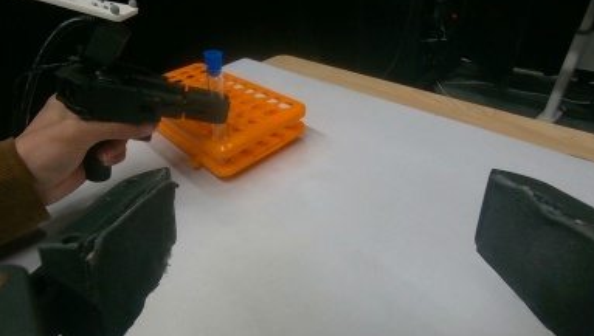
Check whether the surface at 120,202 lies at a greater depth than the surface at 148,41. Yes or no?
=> No
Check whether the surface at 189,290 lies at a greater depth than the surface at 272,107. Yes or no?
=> No
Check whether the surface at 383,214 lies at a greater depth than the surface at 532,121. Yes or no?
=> No
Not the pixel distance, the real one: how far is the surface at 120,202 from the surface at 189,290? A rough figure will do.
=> 209 millimetres
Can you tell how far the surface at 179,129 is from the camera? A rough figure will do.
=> 373 millimetres
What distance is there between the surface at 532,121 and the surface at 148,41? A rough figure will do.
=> 1044 millimetres
